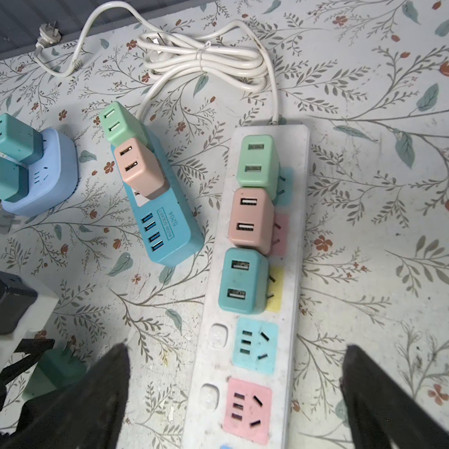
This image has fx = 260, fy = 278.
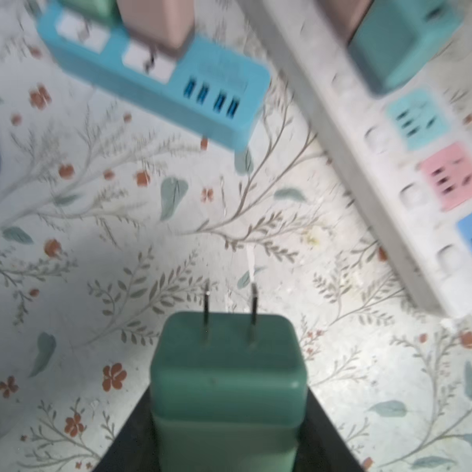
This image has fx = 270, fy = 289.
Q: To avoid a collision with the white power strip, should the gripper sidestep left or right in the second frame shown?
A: left
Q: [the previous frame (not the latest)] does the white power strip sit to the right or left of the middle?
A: right
